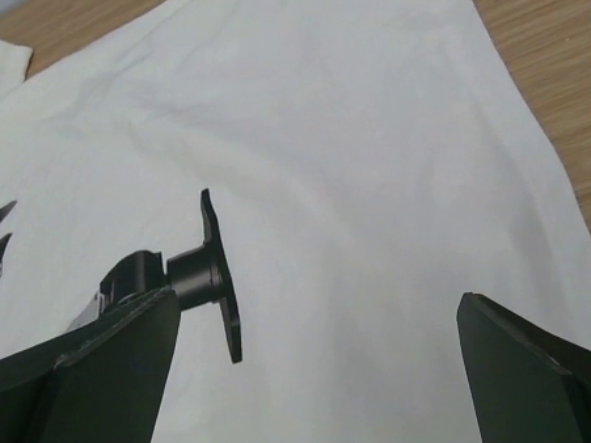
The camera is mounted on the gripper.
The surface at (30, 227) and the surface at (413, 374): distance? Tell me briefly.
About 31.7 cm, straight-line.

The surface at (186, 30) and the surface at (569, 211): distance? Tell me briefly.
About 31.7 cm, straight-line.

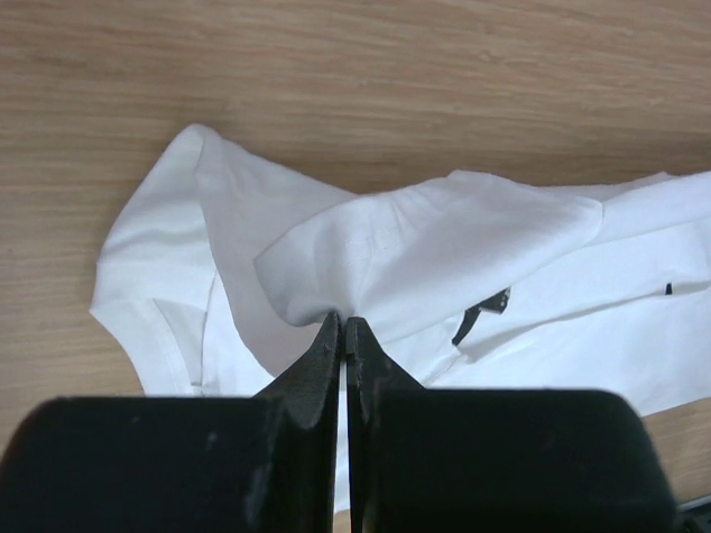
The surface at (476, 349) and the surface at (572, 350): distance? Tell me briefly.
About 10.4 cm, straight-line.

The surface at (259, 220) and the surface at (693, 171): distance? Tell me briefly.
About 38.2 cm, straight-line.

